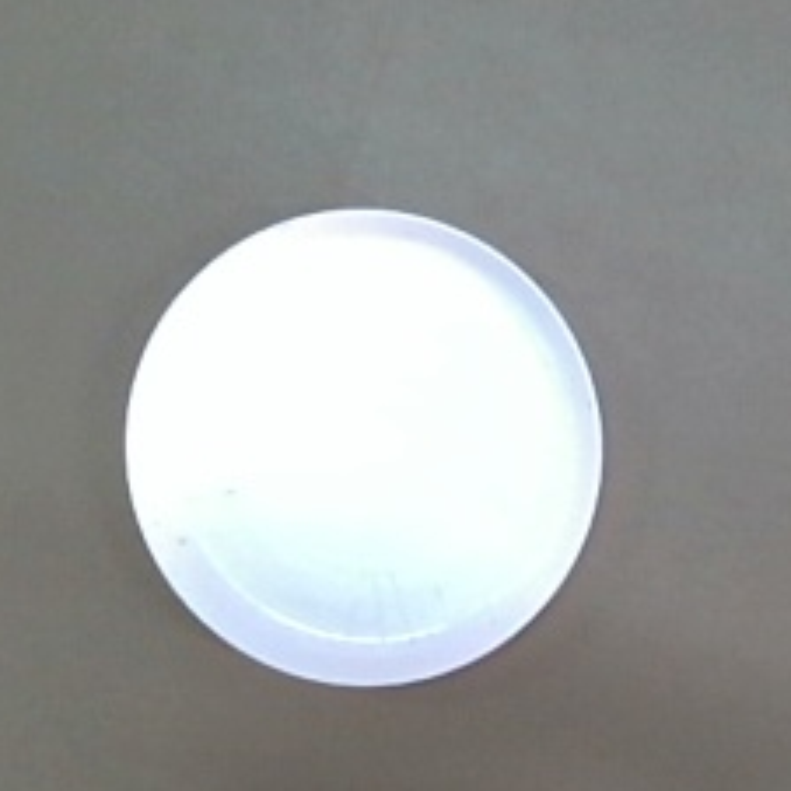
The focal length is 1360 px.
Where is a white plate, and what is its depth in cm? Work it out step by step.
Pixel: (365, 428)
Opposite edges: (127, 448), (600, 448)
Span in the image = 600 - 127 = 473 px
True span ~ 18.6 cm
Distance = focal length * true span / span in the image = 1360 * 18.6 / 473 = 53.5 cm
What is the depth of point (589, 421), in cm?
52.6
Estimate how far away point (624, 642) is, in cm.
54.9
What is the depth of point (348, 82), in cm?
52.9
